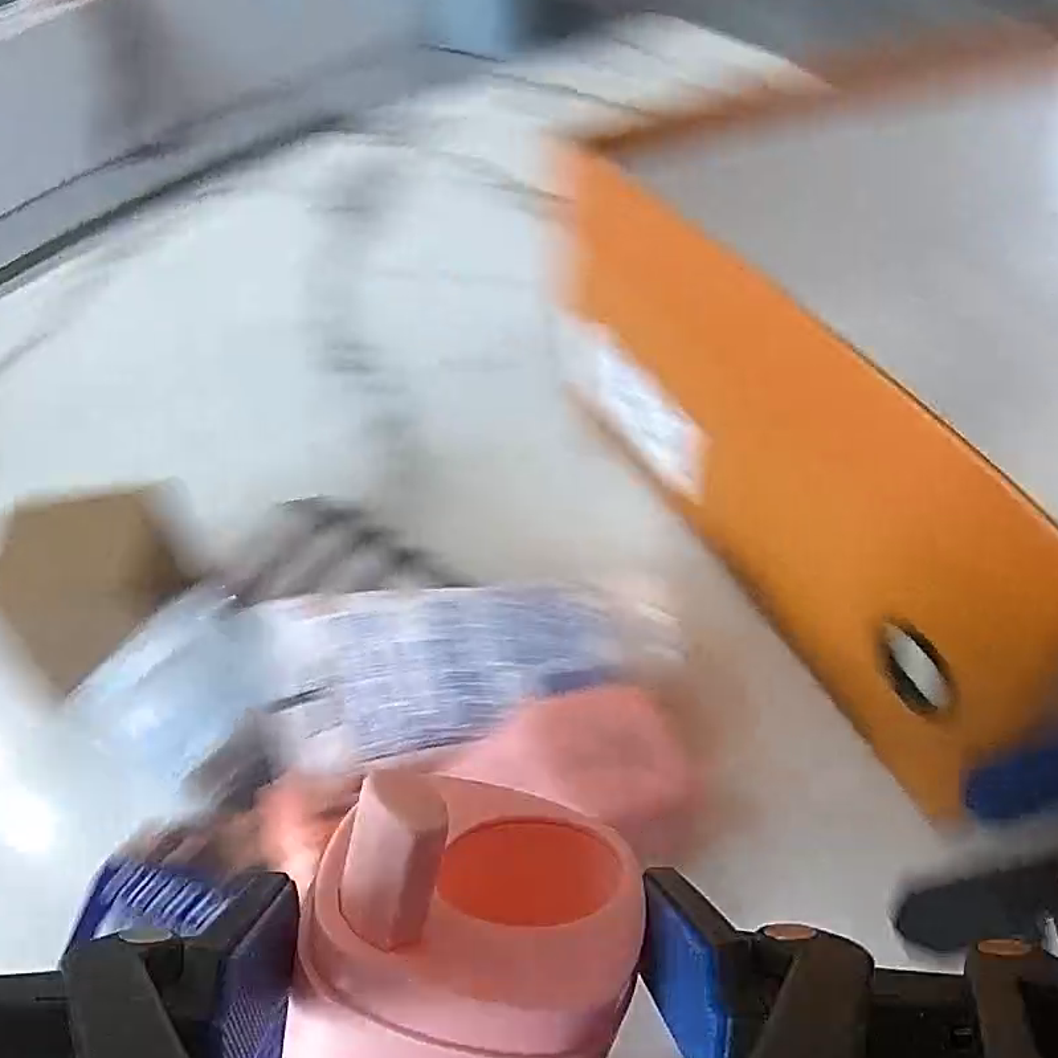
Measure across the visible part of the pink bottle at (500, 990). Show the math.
Actual span: about 4.3 cm
Edge pixels: (296, 962), (624, 1007)
Span in the image = sqrt((624 - 296)^2 + (1007 - 962)^2) = 331 px
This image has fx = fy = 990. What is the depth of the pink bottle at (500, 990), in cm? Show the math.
Distance = focal length * actual span / span in the image = 990 * 4.3 / 331 = 12.9 cm
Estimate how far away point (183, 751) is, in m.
0.263
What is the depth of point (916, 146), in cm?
35.7
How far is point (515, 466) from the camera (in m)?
0.352
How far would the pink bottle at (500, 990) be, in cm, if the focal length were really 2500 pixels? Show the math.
Distance = focal length * actual span / span in the image = 2500 * 4.3 / 331 = 32.5 cm
